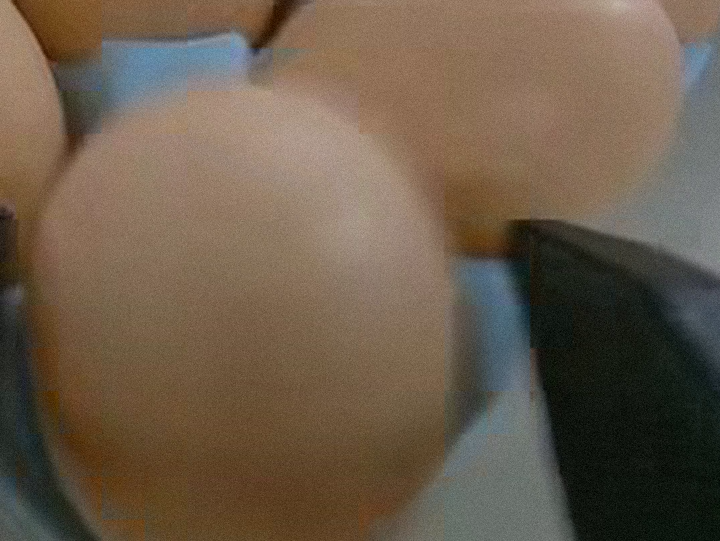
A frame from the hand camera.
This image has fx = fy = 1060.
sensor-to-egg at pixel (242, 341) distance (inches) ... 3.2
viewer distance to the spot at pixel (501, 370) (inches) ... 4.2
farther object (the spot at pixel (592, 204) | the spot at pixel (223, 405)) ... spot at pixel (592, 204)
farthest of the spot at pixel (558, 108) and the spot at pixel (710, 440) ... spot at pixel (558, 108)
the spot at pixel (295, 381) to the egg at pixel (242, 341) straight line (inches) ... 0.2
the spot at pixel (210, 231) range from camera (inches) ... 3.3
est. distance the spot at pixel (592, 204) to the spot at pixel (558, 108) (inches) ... 0.5
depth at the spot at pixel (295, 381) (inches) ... 3.2
